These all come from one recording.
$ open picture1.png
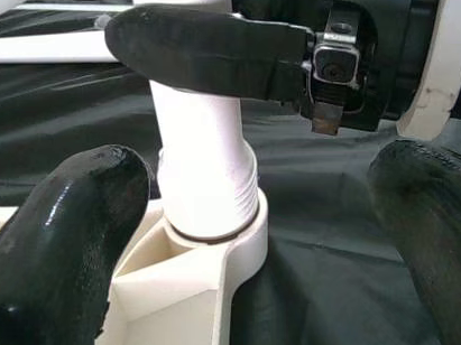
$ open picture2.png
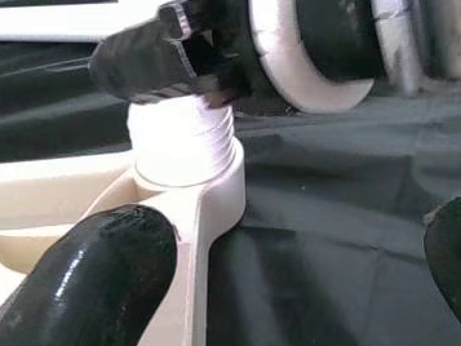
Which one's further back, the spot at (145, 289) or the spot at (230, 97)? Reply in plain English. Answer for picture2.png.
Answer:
The spot at (230, 97), I'd say.
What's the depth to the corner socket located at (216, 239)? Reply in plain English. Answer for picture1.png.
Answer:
About 22.7 centimetres.
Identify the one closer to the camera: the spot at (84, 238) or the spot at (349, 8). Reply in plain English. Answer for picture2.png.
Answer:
The spot at (84, 238), I think.
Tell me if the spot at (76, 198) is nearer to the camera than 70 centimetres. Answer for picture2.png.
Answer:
Yes.
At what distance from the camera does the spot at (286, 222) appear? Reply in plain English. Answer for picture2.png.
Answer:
29.0 centimetres.
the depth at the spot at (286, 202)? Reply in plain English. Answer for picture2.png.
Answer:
The camera is 30.5 centimetres from the spot at (286, 202).
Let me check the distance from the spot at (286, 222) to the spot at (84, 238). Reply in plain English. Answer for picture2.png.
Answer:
Just about 22.0 centimetres.
